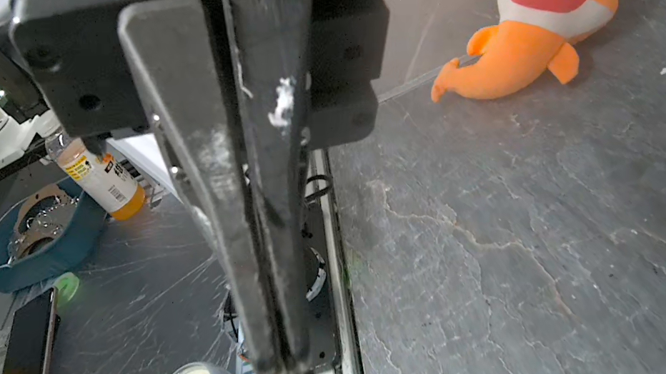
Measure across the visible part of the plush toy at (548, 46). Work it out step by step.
Actual size: about 10.8 cm
Edge pixels: (499, 11), (578, 68)
Apparent size = sqrt((578 - 499)^2 + (68 - 11)^2) = 97 px
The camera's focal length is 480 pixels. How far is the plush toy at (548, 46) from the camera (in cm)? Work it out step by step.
Depth = focal length * actual size / apparent size = 480 * 10.8 / 97 = 53.4 cm
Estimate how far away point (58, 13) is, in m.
0.111
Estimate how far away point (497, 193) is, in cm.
49.8
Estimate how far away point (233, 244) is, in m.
0.096
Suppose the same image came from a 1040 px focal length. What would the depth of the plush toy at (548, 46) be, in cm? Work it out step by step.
Depth = focal length * actual size / apparent size = 1040 * 10.8 / 97 = 115.8 cm
